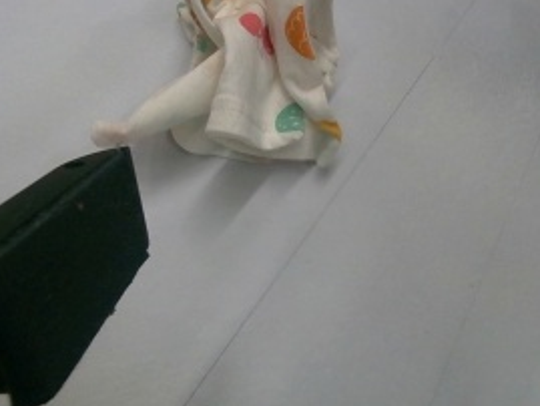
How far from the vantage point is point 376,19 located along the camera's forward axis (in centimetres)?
30.3

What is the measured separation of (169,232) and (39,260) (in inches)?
5.85

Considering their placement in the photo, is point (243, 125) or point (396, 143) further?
point (396, 143)

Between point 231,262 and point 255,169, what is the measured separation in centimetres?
5.3

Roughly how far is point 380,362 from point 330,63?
16.1cm

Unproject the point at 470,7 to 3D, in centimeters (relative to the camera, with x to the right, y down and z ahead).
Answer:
(15.9, -15.6, 32.7)

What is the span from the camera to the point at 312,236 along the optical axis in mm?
222

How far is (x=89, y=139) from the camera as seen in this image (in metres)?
0.231

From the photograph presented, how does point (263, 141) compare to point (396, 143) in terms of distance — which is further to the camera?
point (396, 143)

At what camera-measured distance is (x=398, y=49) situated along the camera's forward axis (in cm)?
29.3

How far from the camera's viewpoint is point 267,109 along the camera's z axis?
8.67 inches

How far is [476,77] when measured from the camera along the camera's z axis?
29.3cm

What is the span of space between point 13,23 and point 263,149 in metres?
0.159

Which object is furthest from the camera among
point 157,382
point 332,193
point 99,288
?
point 332,193

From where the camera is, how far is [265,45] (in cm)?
22.0

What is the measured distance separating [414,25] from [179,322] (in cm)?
25.7

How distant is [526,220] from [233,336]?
0.602 feet

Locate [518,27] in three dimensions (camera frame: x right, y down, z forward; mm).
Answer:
(200, -142, 326)

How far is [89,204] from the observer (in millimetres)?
76

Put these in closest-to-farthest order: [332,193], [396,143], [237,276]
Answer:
1. [237,276]
2. [332,193]
3. [396,143]

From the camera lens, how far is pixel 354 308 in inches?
8.17

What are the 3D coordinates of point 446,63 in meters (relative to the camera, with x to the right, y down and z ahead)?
(0.125, -0.099, 0.295)

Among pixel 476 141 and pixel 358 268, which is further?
pixel 476 141
